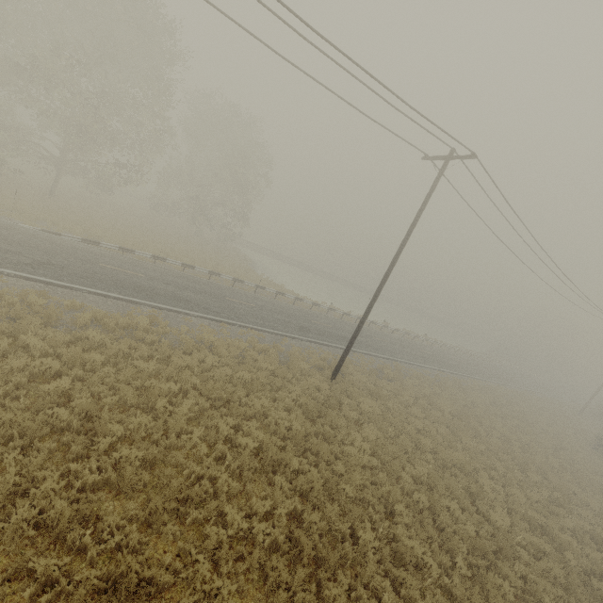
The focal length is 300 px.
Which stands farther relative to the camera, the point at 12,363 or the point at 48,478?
the point at 12,363

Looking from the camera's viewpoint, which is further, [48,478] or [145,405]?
[145,405]

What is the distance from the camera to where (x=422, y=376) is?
23375 mm

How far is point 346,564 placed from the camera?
709 cm

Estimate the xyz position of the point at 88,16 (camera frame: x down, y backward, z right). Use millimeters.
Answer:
(-19822, -20969, -14842)

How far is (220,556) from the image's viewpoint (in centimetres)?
578

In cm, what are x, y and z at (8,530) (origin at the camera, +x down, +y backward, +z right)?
(360, -473, -460)

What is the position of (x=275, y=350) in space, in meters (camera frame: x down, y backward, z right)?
(2.67, -16.61, -1.43)

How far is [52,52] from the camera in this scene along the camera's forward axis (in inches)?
698

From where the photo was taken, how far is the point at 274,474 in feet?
28.7

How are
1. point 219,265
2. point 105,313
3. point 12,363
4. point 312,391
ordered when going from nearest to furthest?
point 12,363, point 105,313, point 312,391, point 219,265

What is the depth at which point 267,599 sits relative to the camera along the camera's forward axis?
531 centimetres

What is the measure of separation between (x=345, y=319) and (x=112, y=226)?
23.1m

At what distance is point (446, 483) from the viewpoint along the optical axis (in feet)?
36.9

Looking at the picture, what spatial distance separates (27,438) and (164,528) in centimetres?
357

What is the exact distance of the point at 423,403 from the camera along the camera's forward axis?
57.3ft

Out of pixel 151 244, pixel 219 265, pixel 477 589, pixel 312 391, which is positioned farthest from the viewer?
pixel 219 265

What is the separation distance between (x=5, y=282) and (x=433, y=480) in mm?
17757

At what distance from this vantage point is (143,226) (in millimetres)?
30406

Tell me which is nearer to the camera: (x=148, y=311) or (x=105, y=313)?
(x=105, y=313)
